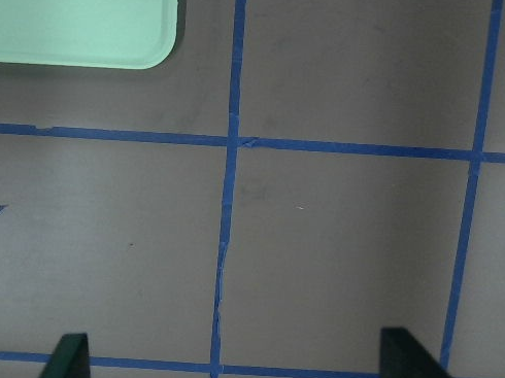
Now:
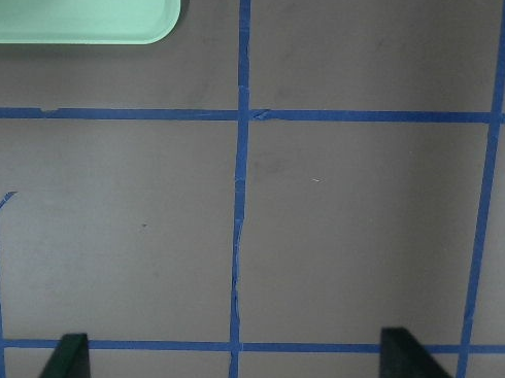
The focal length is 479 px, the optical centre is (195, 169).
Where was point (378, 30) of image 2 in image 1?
[366, 66]
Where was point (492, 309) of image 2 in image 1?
[468, 342]
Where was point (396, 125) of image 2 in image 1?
[380, 158]
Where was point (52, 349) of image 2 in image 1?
[33, 363]
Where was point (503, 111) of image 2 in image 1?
[484, 150]
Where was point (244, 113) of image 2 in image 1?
[234, 140]
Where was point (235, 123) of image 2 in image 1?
[224, 149]
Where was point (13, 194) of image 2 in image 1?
[4, 207]
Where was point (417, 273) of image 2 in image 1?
[396, 304]
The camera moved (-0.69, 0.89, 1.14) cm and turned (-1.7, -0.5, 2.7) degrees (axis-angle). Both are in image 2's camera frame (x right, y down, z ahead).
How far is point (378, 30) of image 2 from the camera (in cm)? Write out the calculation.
Same point in image 1: (366, 66)
Lens distortion: small
Without the rotation = (366, 66) rotated by (1.7, 0.5, -2.7) degrees = (367, 43)
Disparity in y = 43 − 30 = 13 px
Pixels from centre = 43 − 169 = -126 px
Depth = (focal length × move down − pixels from centre × move ahead) / disparity = (479 × 0.89 − (-126) × 1.14) / 13 = (426.31 − (-143.64)) / 13 = 569.95 / 13 = 43.8 cm
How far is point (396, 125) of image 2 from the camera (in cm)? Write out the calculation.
Same point in image 1: (380, 158)
Lens distortion: small
Without the rotation = (380, 158) rotated by (1.7, 0.5, -2.7) degrees = (384, 135)
Disparity in x = 384 − 396 = -12 px
Pixels from centre = 384 − 195 = 189 px
Depth = (focal length × move right − pixels from centre × move ahead) / disparity = (479 × (-0.69) − 189 × 1.14) / (-12) = (-330.51 − 215.46) / (-12) = -545.97 / (-12) = 45.5 cm
